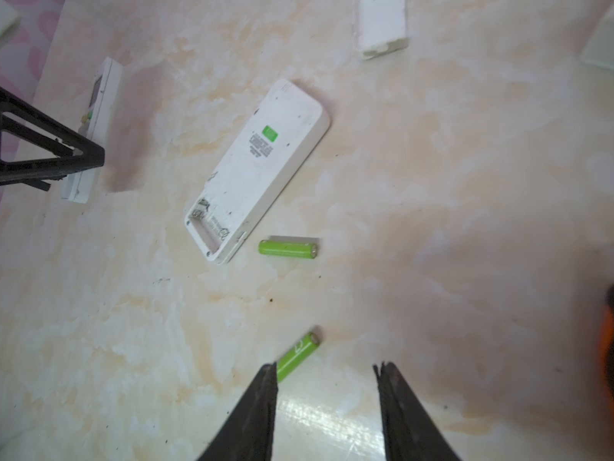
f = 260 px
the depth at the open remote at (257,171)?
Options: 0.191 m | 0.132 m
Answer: 0.191 m
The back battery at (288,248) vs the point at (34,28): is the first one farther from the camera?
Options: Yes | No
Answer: No
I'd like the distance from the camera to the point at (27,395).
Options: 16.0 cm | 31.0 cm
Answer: 31.0 cm
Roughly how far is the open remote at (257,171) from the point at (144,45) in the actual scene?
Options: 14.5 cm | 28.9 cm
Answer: 28.9 cm
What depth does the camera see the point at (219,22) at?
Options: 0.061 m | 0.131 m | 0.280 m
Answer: 0.280 m
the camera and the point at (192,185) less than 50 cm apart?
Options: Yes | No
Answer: Yes
